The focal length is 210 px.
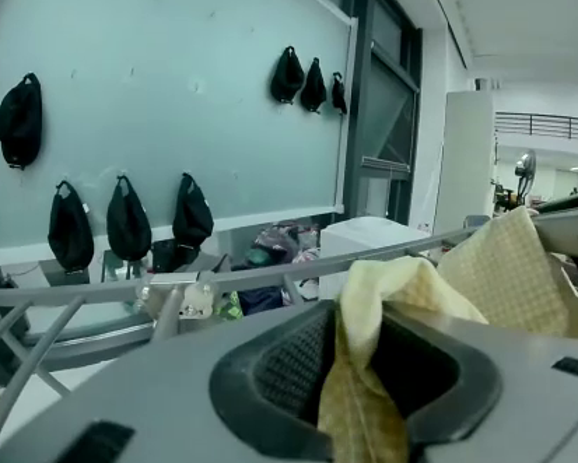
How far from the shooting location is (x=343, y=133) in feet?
3.624

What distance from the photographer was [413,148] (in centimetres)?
157.8

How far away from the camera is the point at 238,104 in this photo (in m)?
0.765

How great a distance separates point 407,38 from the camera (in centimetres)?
130.2

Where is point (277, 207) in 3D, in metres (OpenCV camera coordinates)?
(-0.055, -0.111, 1.024)

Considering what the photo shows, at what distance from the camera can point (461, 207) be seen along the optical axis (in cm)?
134.1

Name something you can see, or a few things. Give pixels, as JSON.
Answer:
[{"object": "garment", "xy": [378, 395]}]

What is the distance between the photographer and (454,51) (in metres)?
1.263

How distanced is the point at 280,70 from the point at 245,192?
54.8 centimetres

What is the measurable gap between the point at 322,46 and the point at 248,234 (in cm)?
112.8

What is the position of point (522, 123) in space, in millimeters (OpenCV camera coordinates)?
(6325, -2876, 3060)

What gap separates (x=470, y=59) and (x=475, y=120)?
5.430 feet

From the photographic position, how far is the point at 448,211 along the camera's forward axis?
143.5 cm

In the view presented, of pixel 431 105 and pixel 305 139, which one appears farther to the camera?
pixel 431 105

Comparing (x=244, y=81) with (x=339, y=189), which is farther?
(x=339, y=189)

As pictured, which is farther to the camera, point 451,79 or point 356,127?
point 451,79

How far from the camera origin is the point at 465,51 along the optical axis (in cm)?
135.9

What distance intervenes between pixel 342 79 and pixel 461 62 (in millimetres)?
2146
